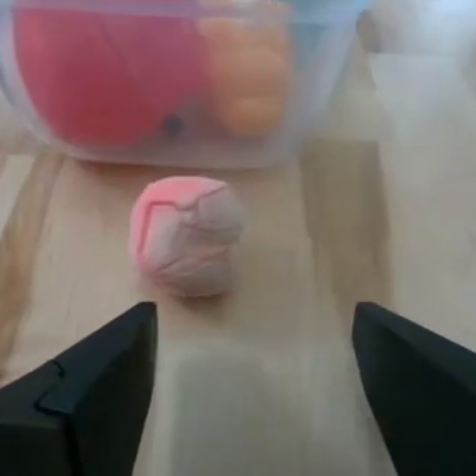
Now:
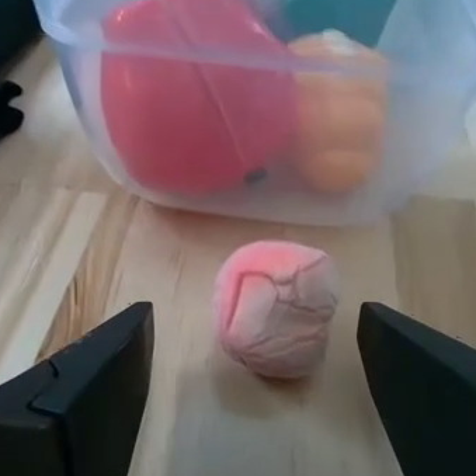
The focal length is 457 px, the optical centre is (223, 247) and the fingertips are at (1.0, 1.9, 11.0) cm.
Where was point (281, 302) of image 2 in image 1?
[185, 226]
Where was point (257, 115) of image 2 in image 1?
[165, 65]
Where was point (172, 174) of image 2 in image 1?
[90, 127]
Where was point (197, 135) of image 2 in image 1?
[109, 86]
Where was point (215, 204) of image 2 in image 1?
[135, 154]
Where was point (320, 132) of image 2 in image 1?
[228, 79]
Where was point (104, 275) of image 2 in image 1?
[34, 227]
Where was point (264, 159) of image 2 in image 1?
[177, 107]
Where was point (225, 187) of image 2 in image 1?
[142, 136]
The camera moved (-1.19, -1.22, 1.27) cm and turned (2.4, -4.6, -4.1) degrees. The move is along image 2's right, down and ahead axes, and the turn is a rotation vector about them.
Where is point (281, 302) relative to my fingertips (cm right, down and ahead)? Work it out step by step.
Same point in image 1: (185, 226)
Lens distortion: small
Corrected for the turn = (185, 226) rotated by (-2.4, 4.6, 4.1) degrees = (223, 244)
Disparity in x = 223 − 281 = -58 px
Pixels from centre = 223 − 223 = 0 px
Depth = (focal length × move right − pixels from centre × move ahead) ÷ disparity = (457 × (-1.19) − 0 × 1.27) ÷ (-58) = (-543.83 − 0) ÷ (-58) = -543.83 ÷ (-58) = 9.4 cm
Right of the camera = (x − centre x) × depth ÷ focal length = (281 − 223) × 9.4 ÷ 457 = 1.2 cm
Down from the camera = (y − centre y) × depth ÷ focal length = (302 − 247) × 9.4 ÷ 457 = 1.1 cm
From the fingertips = (right, down, depth) − fingertips = (1.2, 1.1, 9.4) − (1.0, 1.9, 11.0) = (0.2, -0.8, -1.6) cm
Would closing now pinch that exact spot? maybe
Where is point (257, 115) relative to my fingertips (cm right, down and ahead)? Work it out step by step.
Same point in image 1: (165, 65)
Lens distortion: small
Corrected for the turn = (165, 65) rotated by (-2.4, 4.6, 4.1) degrees = (215, 86)
Disparity in x = 215 − 257 = -42 px
Pixels from centre = 215 − 223 = -8 px
Depth = (focal length × move right − pixels from centre × move ahead) ÷ disparity = (457 × (-1.19) − (-8) × 1.27) ÷ (-42) = (-543.83 − (-10.16)) ÷ (-42) = -533.67 ÷ (-42) = 12.7 cm
Right of the camera = (x − centre x) × depth ÷ focal length = (257 − 223) × 12.7 ÷ 457 = 0.9 cm
Down from the camera = (y − centre y) × depth ÷ focal length = (115 − 247) × 12.7 ÷ 457 = -3.7 cm
From the fingertips = (right, down, depth) − fingertips = (0.9, -3.7, 12.7) − (1.0, 1.9, 11.0) = (-0.1, -5.6, 1.7) cm
Would closing now pinch that exact spot? no
